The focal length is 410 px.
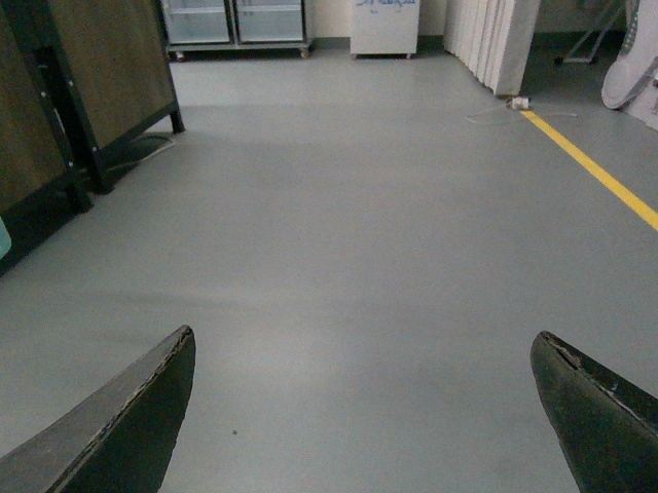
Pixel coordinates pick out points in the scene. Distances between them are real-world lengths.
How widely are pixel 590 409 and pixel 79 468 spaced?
90 mm

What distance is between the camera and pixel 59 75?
111.8 cm

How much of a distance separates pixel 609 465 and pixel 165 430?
0.086m

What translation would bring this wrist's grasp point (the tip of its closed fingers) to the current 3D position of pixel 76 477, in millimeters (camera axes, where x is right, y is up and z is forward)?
(-45, -11, -41)

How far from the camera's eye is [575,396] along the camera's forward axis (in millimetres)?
83

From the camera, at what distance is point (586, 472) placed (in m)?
0.081

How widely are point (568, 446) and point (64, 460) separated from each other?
0.307ft

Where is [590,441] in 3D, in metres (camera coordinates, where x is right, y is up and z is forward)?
(0.051, -0.037, 0.079)

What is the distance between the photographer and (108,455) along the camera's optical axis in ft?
0.217

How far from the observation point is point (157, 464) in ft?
0.268

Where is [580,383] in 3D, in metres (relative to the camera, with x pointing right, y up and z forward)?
(0.050, -0.027, 0.081)

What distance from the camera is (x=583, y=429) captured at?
8.1cm

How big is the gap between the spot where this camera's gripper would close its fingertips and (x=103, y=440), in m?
0.057

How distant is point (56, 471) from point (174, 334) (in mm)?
34

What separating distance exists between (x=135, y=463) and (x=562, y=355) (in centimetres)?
8.8

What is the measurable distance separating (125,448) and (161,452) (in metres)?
0.014

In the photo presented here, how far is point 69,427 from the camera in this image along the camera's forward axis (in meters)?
0.066

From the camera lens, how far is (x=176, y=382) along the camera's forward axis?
8.7 cm

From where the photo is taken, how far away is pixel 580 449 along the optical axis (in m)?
0.082

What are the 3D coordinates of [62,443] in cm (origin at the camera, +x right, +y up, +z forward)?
(-4.2, -3.0, 6.3)
